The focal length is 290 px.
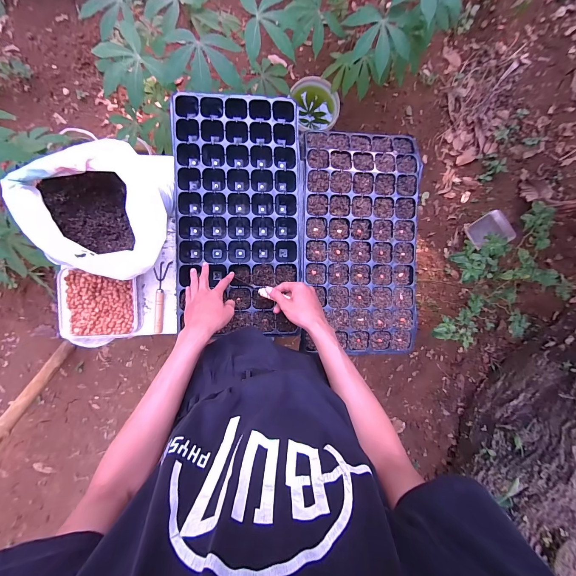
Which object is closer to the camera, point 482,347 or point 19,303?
point 19,303

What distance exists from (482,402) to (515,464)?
1.026 ft

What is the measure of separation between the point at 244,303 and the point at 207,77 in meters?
0.568

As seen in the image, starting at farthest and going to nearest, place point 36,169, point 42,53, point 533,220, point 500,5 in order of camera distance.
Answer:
point 500,5, point 42,53, point 533,220, point 36,169

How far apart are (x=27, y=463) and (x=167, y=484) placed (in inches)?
65.56

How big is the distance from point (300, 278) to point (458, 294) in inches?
50.12

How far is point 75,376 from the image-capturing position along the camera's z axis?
52.91 inches

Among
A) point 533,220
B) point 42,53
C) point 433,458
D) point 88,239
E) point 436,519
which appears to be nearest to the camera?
point 436,519

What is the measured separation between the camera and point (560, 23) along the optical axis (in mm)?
1390

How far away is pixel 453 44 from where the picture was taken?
1.381m

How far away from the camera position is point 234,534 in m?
0.227

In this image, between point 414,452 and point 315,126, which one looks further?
point 414,452

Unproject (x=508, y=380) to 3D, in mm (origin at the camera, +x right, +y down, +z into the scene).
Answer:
(1232, 517, 1634)

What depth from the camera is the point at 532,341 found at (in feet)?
5.310

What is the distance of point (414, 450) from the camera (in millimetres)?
1802

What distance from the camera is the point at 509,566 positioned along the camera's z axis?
22.6cm

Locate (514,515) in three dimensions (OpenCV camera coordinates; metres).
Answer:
(1.105, 1.109, 1.424)

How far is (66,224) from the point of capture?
1.775ft

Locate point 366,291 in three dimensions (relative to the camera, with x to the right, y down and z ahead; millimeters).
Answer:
(182, 7, 679)

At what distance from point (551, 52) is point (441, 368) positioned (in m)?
1.694

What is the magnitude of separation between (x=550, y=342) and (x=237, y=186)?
6.019 feet

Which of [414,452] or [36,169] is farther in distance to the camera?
[414,452]

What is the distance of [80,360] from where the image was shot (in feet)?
4.402
